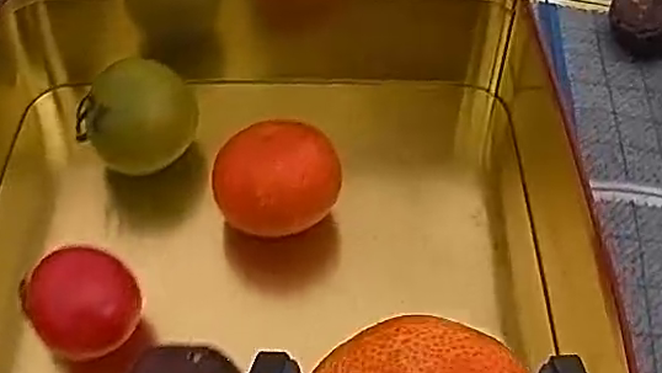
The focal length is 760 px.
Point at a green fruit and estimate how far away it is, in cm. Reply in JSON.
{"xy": [140, 117], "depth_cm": 21.6}
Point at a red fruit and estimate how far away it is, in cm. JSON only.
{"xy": [79, 296], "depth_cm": 17.7}
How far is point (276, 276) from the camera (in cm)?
21.7
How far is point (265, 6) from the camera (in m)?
0.239
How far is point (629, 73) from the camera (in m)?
0.293
